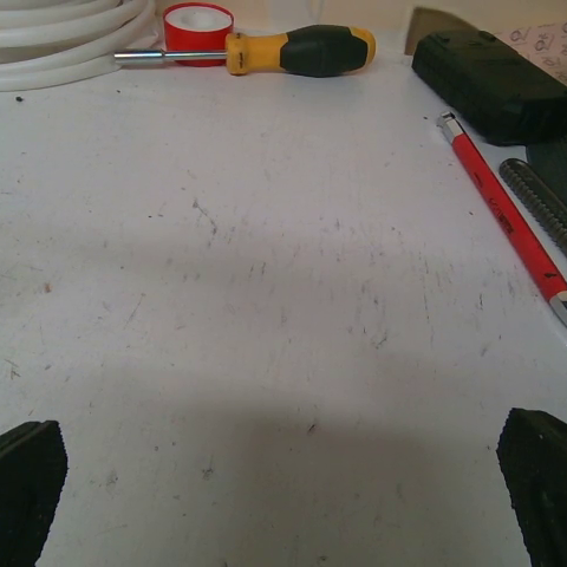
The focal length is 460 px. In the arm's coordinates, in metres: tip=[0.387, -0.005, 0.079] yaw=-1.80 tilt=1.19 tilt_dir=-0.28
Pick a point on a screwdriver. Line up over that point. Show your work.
Screwdriver: at (321, 50)
Where the gripper would land: (246, 522)
Offset right in the image ≈ 0.037 m
Offset up in the image ≈ 0.297 m
Image right, in the arm's axes = (cos(yaw), sin(yaw)) = (cos(-1.80), sin(-1.80)) = (-0.227, -0.974)
Image up, in the arm's axes = (-sin(yaw), cos(yaw)) = (0.974, -0.227)
Move = offset right × image right + offset up × image up = 0.037 × (-0.227, -0.974) + 0.297 × (0.974, -0.227) = (0.281, -0.103) m
Goal = tip + move = (0.387, -0.005) + (0.281, -0.103) = (0.668, -0.108) m
Distance to move = √(0.281² + (-0.103)²) = 0.299 m
Lined up to begin with (within 0.02 m)? 0.299 ≥ 0.02, so no
